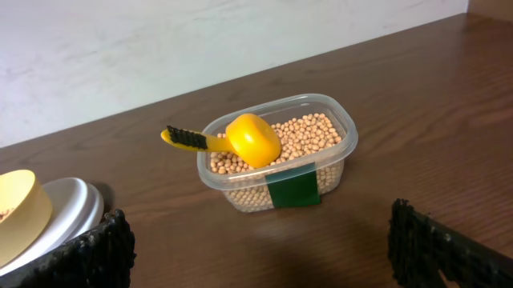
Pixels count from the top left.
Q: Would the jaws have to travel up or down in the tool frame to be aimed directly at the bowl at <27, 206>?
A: Down.
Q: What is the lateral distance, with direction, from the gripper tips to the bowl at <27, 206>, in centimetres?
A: Left 23.0 cm.
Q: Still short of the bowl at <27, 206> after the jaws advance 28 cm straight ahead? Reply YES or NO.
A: NO.
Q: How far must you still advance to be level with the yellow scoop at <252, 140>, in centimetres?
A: Roughly 16.6 cm.
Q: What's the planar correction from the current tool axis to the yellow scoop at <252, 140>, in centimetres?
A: Left 0.3 cm; down 3.5 cm.
